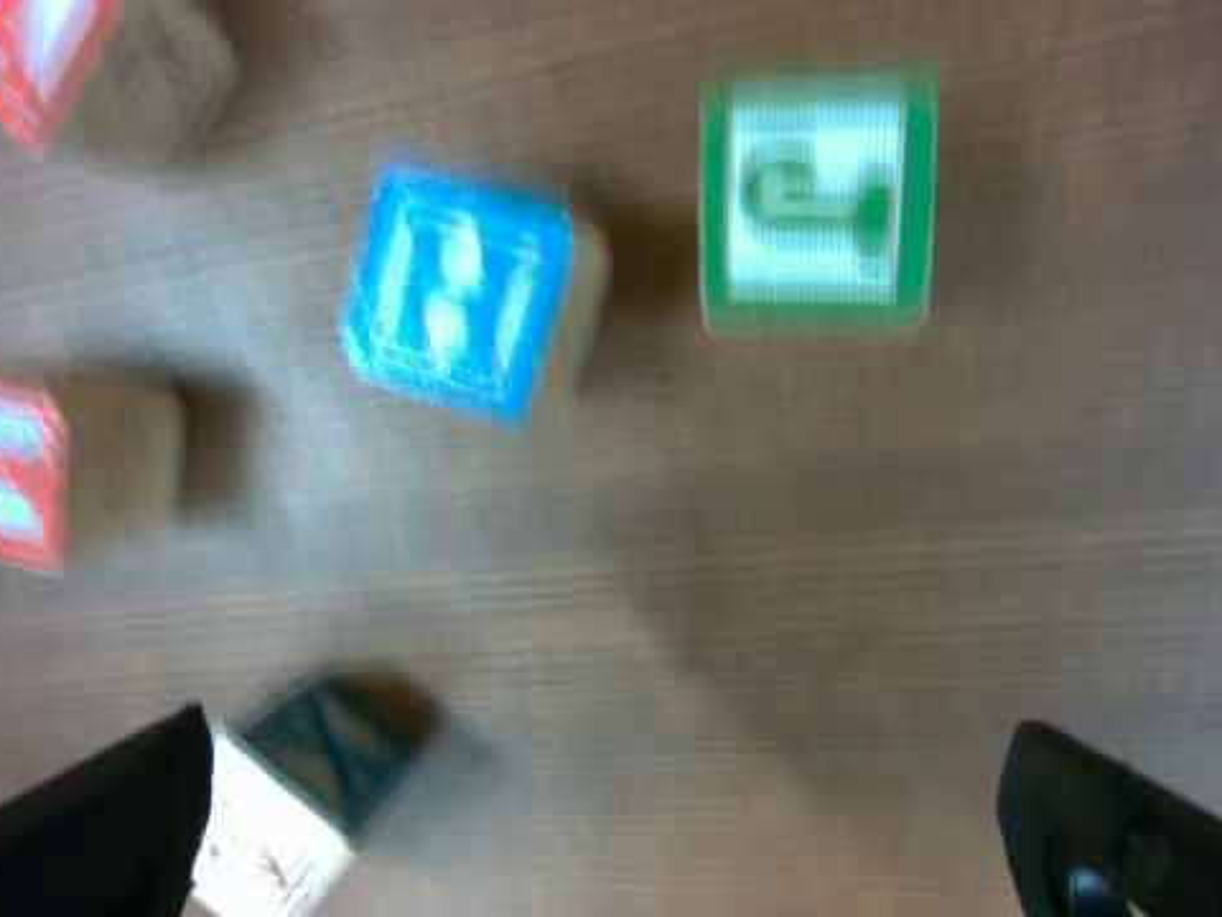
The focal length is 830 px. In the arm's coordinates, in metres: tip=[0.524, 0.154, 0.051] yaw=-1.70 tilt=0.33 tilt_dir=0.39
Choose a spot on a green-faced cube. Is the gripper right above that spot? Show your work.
Green-faced cube: at (821, 141)
Spot straight below the gripper: (661, 598)
Offset right in the picture ≈ 0.023 m
Offset up in the picture ≈ 0.074 m
Picture right, in the arm's axes = (cos(yaw), sin(yaw)) = (cos(-1.70), sin(-1.70)) = (-0.129, -0.992)
Picture up, in the arm's axes = (-sin(yaw), cos(yaw)) = (0.992, -0.129)
Move = offset right * picture right + offset up * picture up = 0.023 * (-0.129, -0.992) + 0.074 * (0.992, -0.129) = (0.070, -0.032) m
New position = tip + move = (0.524, 0.154) + (0.070, -0.032) = (0.594, 0.122) m
Distance to move = sqrt(0.070^2 + (-0.032)^2) = 0.077 m
Lined up (within 0.02 m)? 0.077 >= 0.02, so no
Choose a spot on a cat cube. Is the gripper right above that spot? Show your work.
Cat cube: at (100, 75)
Spot straight below the gripper: (661, 598)
Offset right in the picture ≈ -0.089 m
Offset up in the picture ≈ 0.089 m
Picture right, in the arm's axes = (cos(yaw), sin(yaw)) = (cos(-1.70), sin(-1.70)) = (-0.129, -0.992)
Picture up, in the arm's axes = (-sin(yaw), cos(yaw)) = (0.992, -0.129)
Move = offset right * picture right + offset up * picture up = -0.089 * (-0.129, -0.992) + 0.089 * (0.992, -0.129) = (0.100, 0.077) m
New position = tip + move = (0.524, 0.154) + (0.100, 0.077) = (0.624, 0.231) m
Distance to move = sqrt(0.100^2 + 0.077^2) = 0.126 m
Lined up (within 0.02 m)? 0.126 >= 0.02, so no
